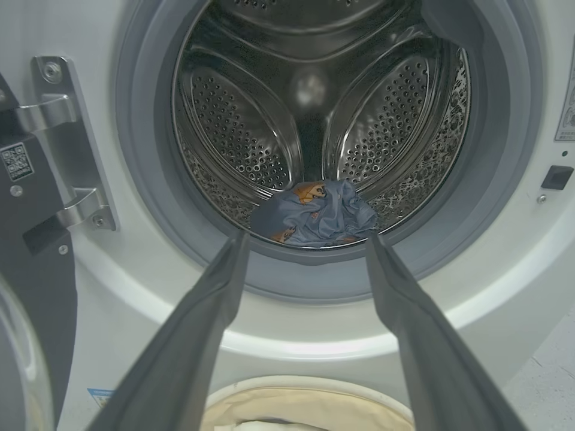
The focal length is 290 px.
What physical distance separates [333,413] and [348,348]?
9.2cm

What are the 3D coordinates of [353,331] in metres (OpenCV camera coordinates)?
(0.081, 0.145, 0.364)

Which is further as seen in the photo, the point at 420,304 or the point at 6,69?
the point at 6,69

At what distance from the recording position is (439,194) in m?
0.314

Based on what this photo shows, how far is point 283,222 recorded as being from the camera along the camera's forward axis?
1.358 ft

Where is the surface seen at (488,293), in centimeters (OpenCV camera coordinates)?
(22.5, 8.8, 31.3)

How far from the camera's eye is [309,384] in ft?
1.224

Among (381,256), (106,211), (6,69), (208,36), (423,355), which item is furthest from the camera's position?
(208,36)

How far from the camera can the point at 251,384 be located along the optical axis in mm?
374

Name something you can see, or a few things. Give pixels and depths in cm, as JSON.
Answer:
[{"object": "perforated steel drum", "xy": [244, 119], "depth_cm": 56.3}]

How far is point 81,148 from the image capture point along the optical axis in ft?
0.790

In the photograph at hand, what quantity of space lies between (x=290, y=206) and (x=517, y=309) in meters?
0.304

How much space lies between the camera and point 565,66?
190 mm

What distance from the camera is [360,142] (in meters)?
0.597

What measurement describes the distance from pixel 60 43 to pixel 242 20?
1.108ft

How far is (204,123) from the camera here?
0.565 m

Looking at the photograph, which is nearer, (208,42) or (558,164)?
(558,164)
